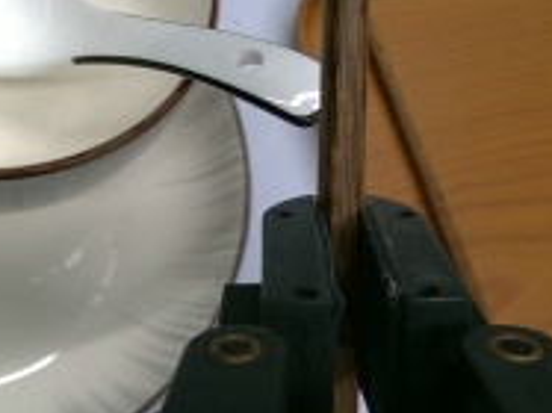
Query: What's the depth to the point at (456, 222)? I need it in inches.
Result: That's 9.8in.
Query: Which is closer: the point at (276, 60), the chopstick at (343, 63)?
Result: It's the chopstick at (343, 63).
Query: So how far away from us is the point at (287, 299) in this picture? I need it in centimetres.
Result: Its depth is about 7.6cm.
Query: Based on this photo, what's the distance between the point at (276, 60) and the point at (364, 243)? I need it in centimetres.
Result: My estimate is 6.8cm.
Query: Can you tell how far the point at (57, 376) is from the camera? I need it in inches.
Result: That's 7.1in.
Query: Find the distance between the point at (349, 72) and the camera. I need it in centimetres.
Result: It's 9.1cm away.
